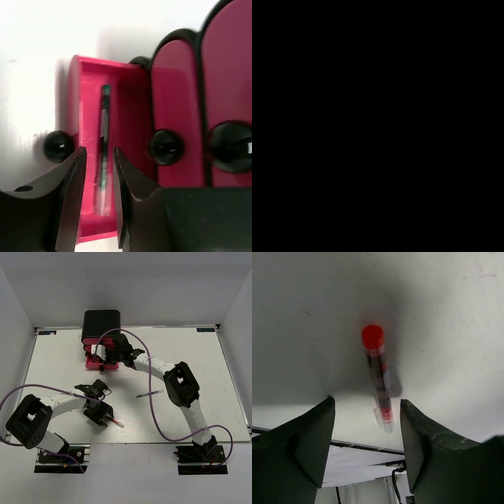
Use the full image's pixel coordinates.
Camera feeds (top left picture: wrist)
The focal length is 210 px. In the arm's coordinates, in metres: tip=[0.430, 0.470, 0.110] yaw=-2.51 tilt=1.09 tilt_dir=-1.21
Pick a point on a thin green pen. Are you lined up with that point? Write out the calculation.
Thin green pen: pixel (105, 142)
Where the gripper would land if lowered vertically: (65, 153)
Offset right in the image ≈ 0.039 m
Offset up in the image ≈ 0.013 m
Image right, in the arm's axes = (cos(yaw), sin(yaw)) = (cos(-2.51), sin(-2.51)) = (-0.807, -0.590)
Image up, in the arm's axes = (-sin(yaw), cos(yaw)) = (0.590, -0.807)
Move = offset right × image right + offset up × image up = 0.039 × (-0.807, -0.590) + 0.013 × (0.590, -0.807) = (-0.024, -0.034) m
Target = tip + move = (0.430, 0.470) + (-0.024, -0.034) = (0.406, 0.436) m
Distance to move = √((-0.024)² + (-0.034)²) = 0.042 m
Lined up (within 0.02 m)? 0.042 ≥ 0.02, so no
